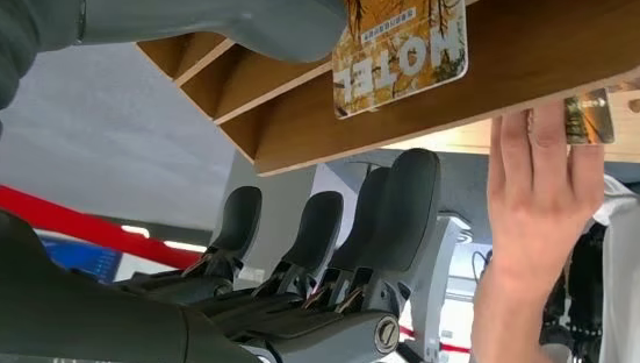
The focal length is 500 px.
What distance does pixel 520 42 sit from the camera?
0.142 meters

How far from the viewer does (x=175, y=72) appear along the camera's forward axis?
0.769 feet

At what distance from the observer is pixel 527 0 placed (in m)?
0.144

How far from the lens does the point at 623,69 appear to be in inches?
4.50

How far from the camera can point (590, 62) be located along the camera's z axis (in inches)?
4.79

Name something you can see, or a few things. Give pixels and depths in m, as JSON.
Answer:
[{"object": "hotel card", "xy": [401, 19], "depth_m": 0.142}, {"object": "holder", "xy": [558, 26], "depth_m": 0.133}]

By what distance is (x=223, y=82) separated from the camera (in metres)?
0.251
